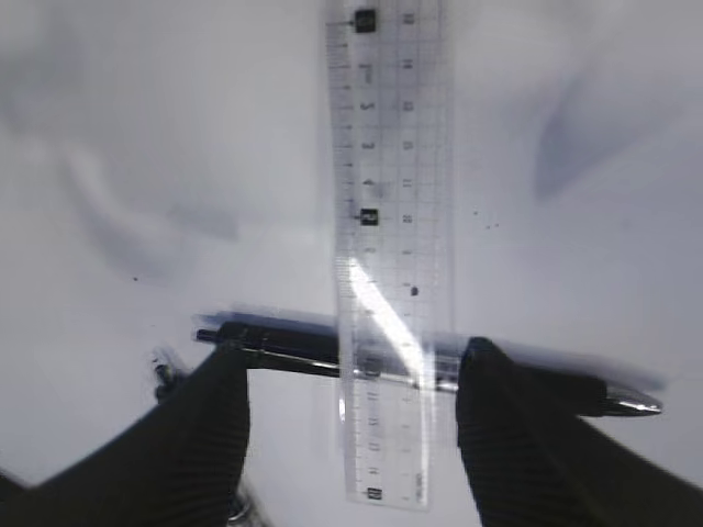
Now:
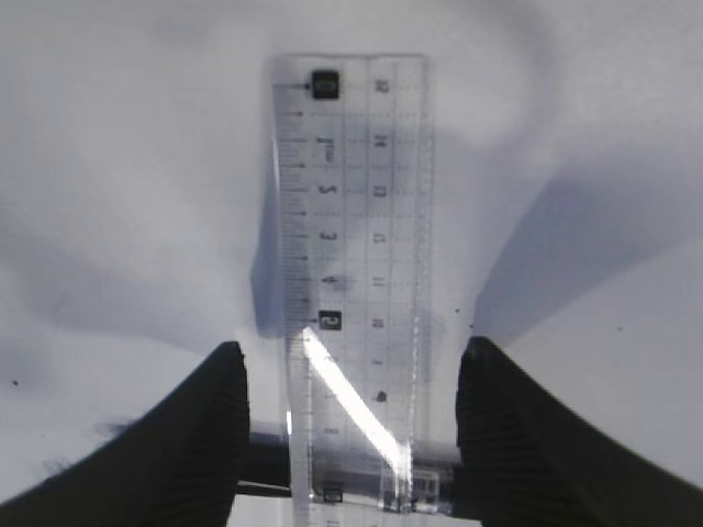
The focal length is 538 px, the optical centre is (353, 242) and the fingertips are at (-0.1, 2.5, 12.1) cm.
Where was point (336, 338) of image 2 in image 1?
[374, 232]
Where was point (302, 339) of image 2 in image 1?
[348, 233]
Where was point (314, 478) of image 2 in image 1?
[358, 356]
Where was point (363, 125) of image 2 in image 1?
[394, 52]
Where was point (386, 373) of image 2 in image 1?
[414, 263]
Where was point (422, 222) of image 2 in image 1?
[441, 130]
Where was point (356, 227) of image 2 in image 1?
[389, 137]
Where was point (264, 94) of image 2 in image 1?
[319, 31]
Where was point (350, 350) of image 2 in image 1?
[386, 243]
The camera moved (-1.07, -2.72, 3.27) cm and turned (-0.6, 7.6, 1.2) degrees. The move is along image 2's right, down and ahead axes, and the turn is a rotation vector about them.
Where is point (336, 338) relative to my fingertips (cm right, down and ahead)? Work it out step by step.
Same point in image 1: (374, 232)
Lens distortion: small
Corrected for the turn = (374, 232) rotated by (0.6, -7.6, -1.2) degrees = (302, 227)
Disparity in y = 227 - 338 = -111 px
Pixels from centre = 227 - 242 = -15 px
Depth = (focal length × move down - pixels from centre × move ahead) / disparity = (538 × (-2.72) - (-15) × 3.27) / (-111) = (-1463.36 - (-49.05)) / (-111) = -1414.31 / (-111) = 12.7 cm
Right of the camera = (x - centre x) × depth / focal length = (336 - 353) × 12.7 / 538 = -0.4 cm
Down from the camera = (y - centre y) × depth / focal length = (338 - 242) × 12.7 / 538 = 2.3 cm
From the fingertips = (right, down, depth) - fingertips = (-0.4, 2.3, 12.7) - (-0.1, 2.5, 12.1) = (-0.3, -0.2, 0.6) cm
If I closed now, would that point be between the fingertips? maybe
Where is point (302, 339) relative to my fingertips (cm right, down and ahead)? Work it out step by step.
Same point in image 1: (348, 233)
Lens distortion: small
Corrected for the turn = (348, 233) rotated by (0.6, -7.6, -1.2) degrees = (276, 228)
Disparity in y = 228 - 339 = -111 px
Pixels from centre = 228 - 242 = -14 px
Depth = (focal length × move down - pixels from centre × move ahead) / disparity = (538 × (-2.72) - (-14) × 3.27) / (-111) = (-1463.36 - (-45.78)) / (-111) = -1417.58 / (-111) = 12.8 cm
Right of the camera = (x - centre x) × depth / focal length = (302 - 353) × 12.8 / 538 = -1.2 cm
Down from the camera = (y - centre y) × depth / focal length = (339 - 242) × 12.8 / 538 = 2.3 cm
From the fingertips = (right, down, depth) - fingertips = (-1.2, 2.3, 12.8) - (-0.1, 2.5, 12.1) = (-1.1, -0.2, 0.7) cm
If I closed now, would that point be between the fingertips? maybe
